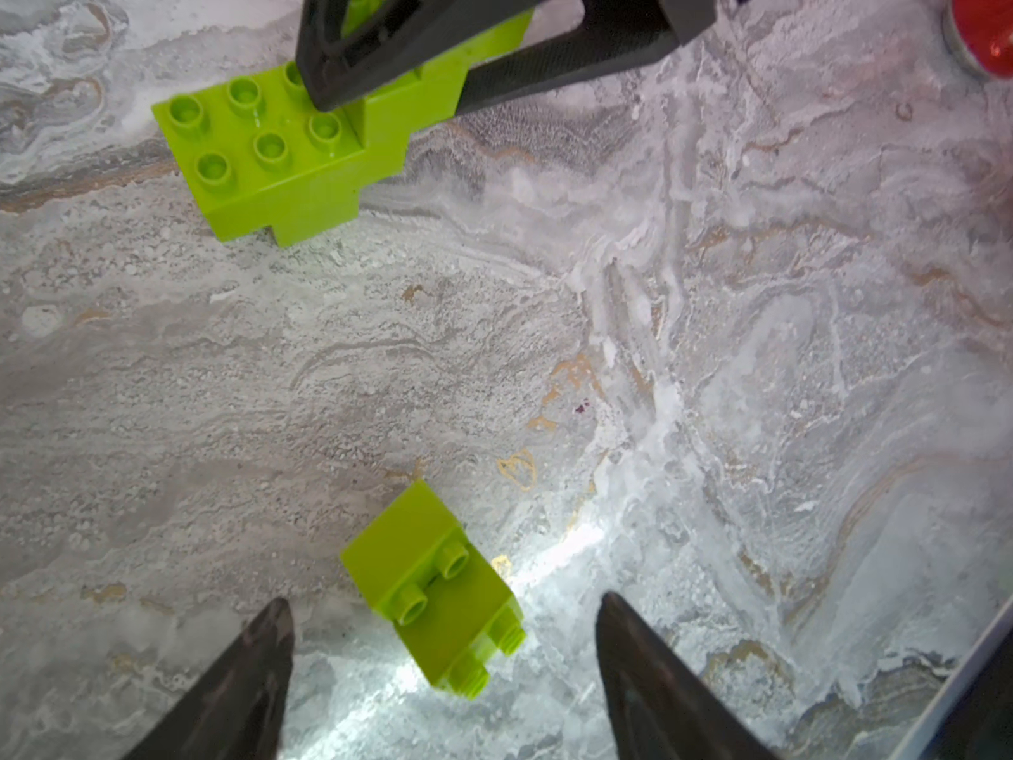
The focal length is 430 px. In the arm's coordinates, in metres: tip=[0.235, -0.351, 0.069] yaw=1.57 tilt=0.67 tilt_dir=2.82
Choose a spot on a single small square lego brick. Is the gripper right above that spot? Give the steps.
Single small square lego brick: pixel (434, 594)
Where the gripper would land: (425, 579)
Offset right in the image ≈ 0.003 m
Offset up in the image ≈ -0.005 m
Image right, in the arm's axes = (cos(yaw), sin(yaw)) = (cos(1.57), sin(1.57)) = (0.001, 1.000)
Image up, in the arm's axes = (-sin(yaw), cos(yaw)) = (-1.000, 0.001)
Move = offset right × image right + offset up × image up = 0.003 × (0.001, 1.000) + (-0.005) × (-1.000, 0.001) = (0.005, 0.003) m
Target = tip + move = (0.235, -0.351) + (0.005, 0.003) = (0.240, -0.348) m
Distance to move = √(0.005² + 0.003²) = 0.006 m
Lined up (within 0.02 m)? 0.006 < 0.02, so yes
